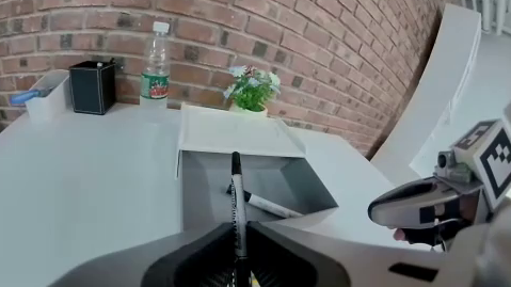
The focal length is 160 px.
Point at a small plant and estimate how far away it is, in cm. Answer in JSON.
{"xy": [256, 86], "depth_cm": 39.1}
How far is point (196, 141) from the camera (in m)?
0.240
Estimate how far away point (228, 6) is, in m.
0.358
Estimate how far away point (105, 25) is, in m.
0.291
